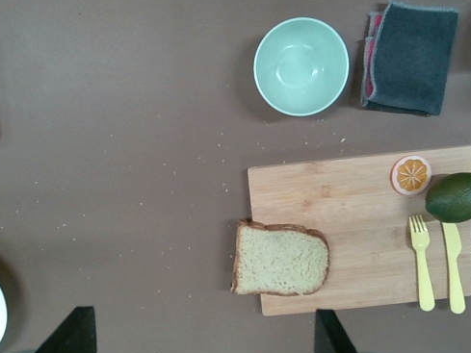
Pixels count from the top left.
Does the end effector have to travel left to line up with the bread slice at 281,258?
no
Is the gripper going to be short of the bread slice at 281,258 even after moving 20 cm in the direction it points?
yes
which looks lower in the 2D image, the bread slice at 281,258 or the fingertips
the fingertips
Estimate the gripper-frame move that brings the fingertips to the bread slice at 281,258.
8.7 cm to the right, then 9.8 cm down, then 38.0 cm forward
